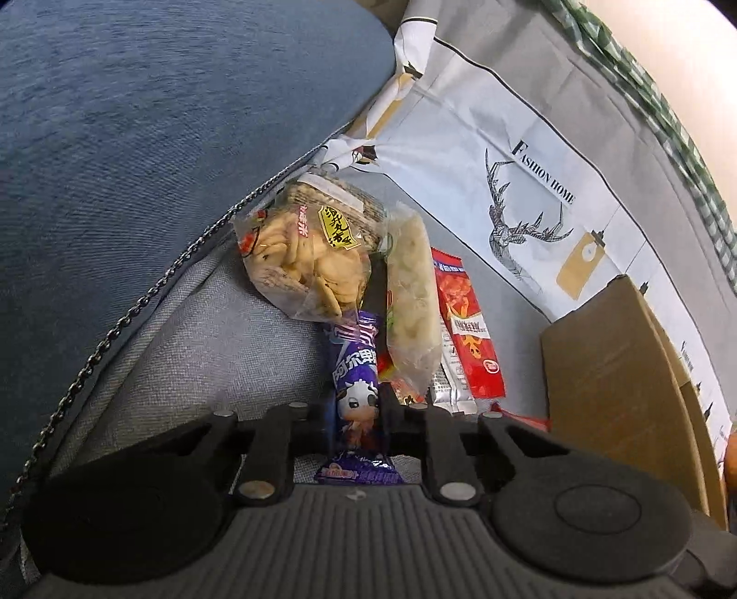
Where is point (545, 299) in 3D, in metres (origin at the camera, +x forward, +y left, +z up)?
(0.446, -0.270, 0.012)

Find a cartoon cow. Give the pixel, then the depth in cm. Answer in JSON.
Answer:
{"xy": [356, 390], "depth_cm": 14.0}

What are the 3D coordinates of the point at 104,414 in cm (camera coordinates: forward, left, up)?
(9.7, 9.5, -3.9)

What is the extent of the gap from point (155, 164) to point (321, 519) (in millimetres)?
87

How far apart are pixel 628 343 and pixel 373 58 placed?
345 mm

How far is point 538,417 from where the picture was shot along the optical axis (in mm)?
274

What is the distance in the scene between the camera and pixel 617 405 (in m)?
0.217

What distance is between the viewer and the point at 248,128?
0.365 feet

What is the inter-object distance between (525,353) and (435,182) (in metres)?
0.261

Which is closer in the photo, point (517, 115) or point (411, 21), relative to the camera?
point (411, 21)

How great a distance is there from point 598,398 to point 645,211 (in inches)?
17.74

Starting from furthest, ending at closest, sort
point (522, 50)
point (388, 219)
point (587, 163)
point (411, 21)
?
point (587, 163)
point (522, 50)
point (411, 21)
point (388, 219)

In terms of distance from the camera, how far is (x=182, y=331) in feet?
0.451

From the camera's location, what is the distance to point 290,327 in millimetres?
188

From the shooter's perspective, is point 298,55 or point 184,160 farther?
point 298,55

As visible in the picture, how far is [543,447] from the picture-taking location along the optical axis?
0.244ft

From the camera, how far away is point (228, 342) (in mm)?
154

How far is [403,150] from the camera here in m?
0.441
